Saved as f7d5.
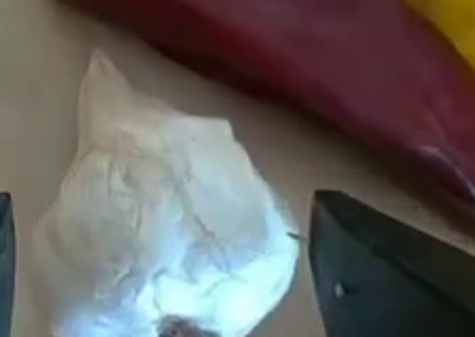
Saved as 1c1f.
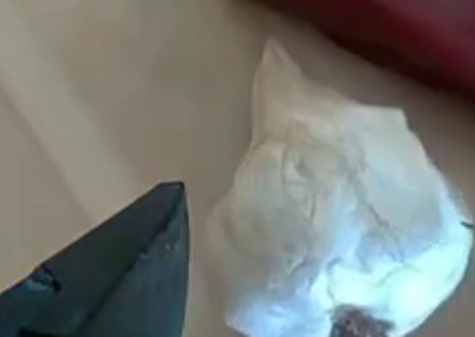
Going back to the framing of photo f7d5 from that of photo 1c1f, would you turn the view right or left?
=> Right
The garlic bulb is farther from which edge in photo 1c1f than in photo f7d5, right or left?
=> Left
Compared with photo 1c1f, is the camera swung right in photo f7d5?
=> Yes
